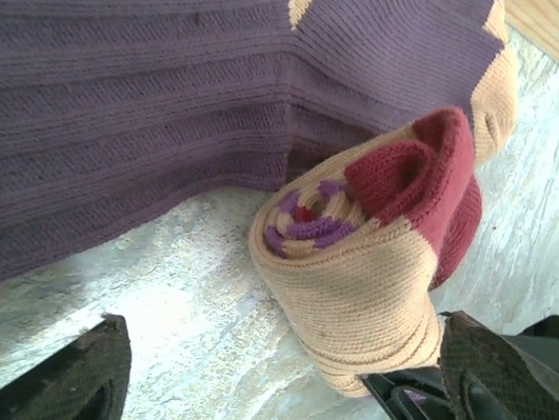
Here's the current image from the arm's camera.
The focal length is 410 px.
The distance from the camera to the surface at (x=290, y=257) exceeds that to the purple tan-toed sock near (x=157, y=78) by 20 millimetres.
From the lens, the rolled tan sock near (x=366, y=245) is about 104 millimetres away.
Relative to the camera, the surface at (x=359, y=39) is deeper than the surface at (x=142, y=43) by 38 millimetres.
